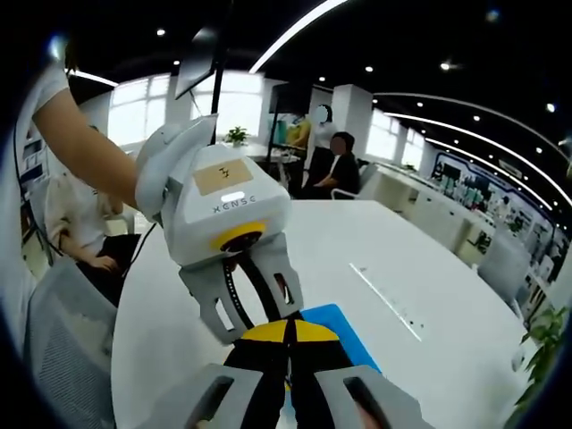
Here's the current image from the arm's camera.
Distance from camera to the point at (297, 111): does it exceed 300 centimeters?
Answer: No.
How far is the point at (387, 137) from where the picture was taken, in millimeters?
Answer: 4537
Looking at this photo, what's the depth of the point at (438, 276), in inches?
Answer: 19
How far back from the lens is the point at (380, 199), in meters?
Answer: 3.00
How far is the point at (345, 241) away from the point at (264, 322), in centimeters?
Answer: 39
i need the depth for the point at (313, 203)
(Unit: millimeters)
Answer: 858
